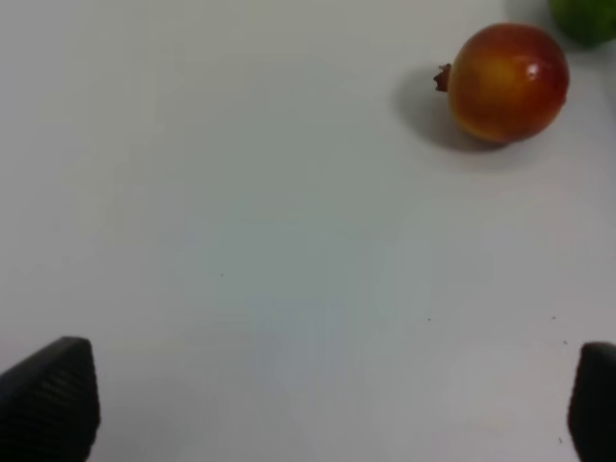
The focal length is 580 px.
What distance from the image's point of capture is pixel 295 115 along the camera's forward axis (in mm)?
462

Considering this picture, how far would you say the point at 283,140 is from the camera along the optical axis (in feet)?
1.482

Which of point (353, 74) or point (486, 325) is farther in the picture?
point (353, 74)

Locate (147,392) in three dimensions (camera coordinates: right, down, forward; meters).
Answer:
(-0.096, 0.100, 0.357)

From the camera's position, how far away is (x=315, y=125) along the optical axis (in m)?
0.458

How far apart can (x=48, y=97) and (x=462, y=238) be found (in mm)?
344

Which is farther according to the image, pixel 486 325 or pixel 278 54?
pixel 278 54

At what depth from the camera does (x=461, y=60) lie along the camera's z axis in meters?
0.404

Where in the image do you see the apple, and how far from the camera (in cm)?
(507, 69), 38.6 cm

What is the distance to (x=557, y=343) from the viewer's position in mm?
362

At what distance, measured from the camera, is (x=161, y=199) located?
43.0 cm

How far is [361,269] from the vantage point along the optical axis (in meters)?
0.396

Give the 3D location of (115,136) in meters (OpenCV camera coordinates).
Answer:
(-0.149, -0.071, 0.458)

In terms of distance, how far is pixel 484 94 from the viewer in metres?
0.394

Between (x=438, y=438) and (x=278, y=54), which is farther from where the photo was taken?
(x=278, y=54)

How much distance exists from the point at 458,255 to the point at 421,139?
0.337 ft

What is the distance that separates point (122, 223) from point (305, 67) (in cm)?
19.5

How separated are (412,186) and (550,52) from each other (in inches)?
4.95
